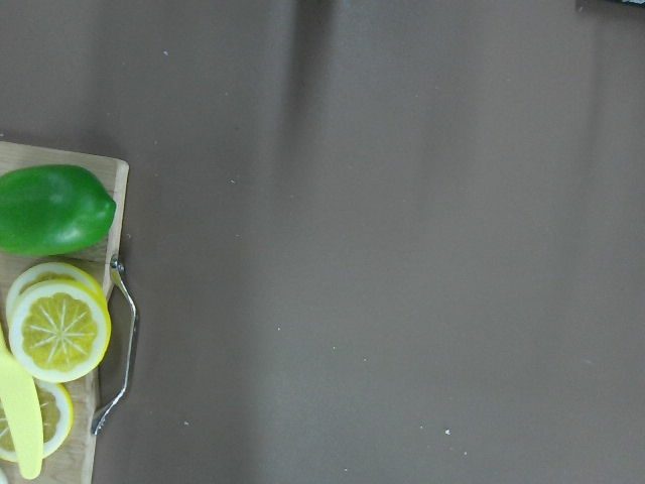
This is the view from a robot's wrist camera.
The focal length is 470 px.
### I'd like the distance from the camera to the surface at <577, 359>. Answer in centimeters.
32.2

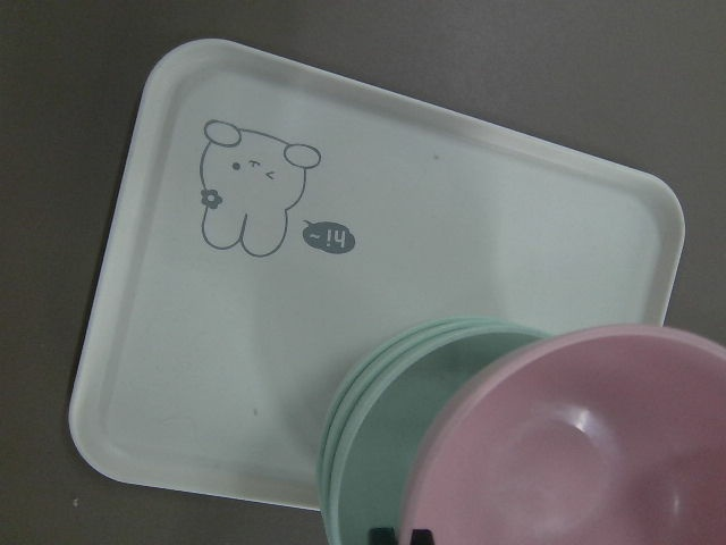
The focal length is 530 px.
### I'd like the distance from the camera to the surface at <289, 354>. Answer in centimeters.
28.2

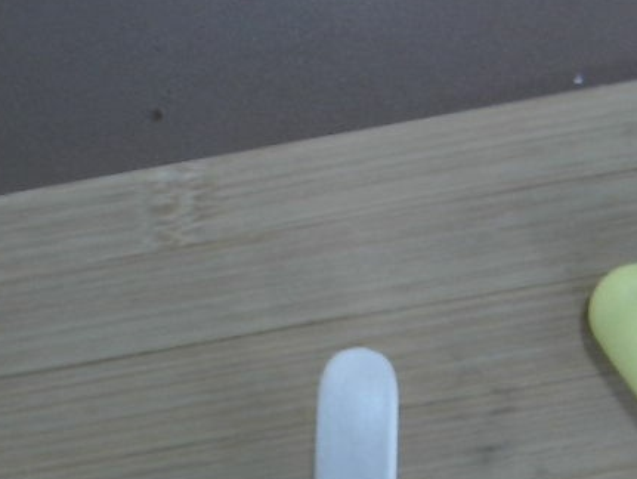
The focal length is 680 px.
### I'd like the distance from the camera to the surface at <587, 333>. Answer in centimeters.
15.9

